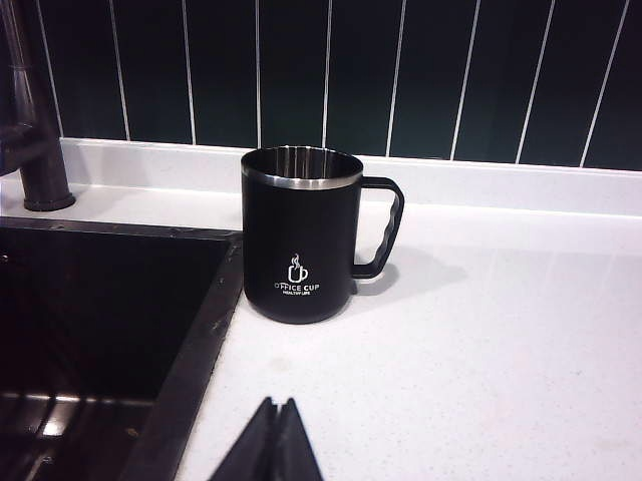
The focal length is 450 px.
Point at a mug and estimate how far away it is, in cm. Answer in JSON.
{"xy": [299, 236], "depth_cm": 29.1}
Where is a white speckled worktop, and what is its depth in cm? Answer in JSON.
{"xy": [482, 331], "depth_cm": 33.3}
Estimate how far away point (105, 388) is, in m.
0.501
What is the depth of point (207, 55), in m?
0.503
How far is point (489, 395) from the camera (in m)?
0.276
